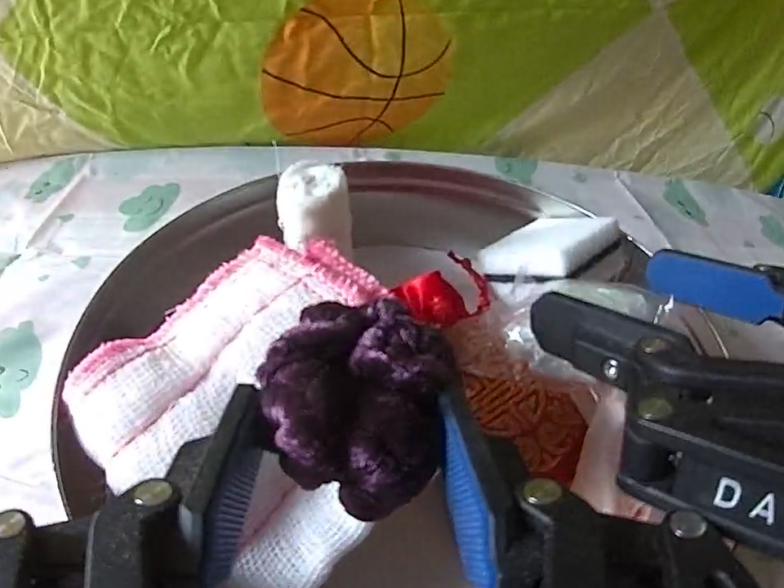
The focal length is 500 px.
<question>In a vertically flipped version of this photo, is the pale pink cloth near <145, 397> on the left or right?</question>
<answer>left</answer>
<question>Relative to the white roll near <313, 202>, does the purple scrunchie belong to the foreground or the background of the shot?</question>
<answer>the foreground</answer>
<question>Under the rule 'ignore the purple scrunchie unless it is the farther of it and the white roll from the lens', is the purple scrunchie ignored?</question>
<answer>yes</answer>
<question>To push the pale pink cloth near <145, 397> off the nearer of the photo's left and right edges, which side of it do I poke, left or right?</question>
<answer>right</answer>
